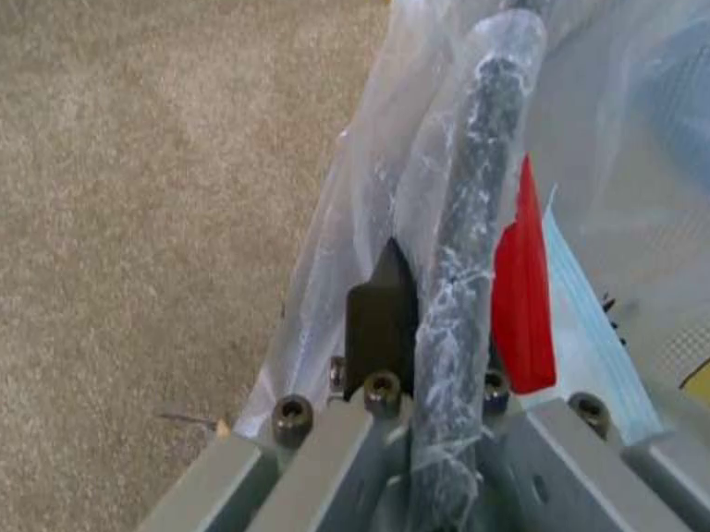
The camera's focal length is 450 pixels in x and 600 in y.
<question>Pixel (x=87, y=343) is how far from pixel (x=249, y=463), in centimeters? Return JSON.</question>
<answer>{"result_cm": 34.9}</answer>
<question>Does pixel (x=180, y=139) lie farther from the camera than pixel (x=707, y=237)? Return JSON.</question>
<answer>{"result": true}</answer>
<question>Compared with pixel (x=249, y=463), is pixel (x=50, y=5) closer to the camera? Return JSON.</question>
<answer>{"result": false}</answer>
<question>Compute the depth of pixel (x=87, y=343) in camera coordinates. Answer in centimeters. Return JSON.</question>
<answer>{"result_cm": 36.8}</answer>
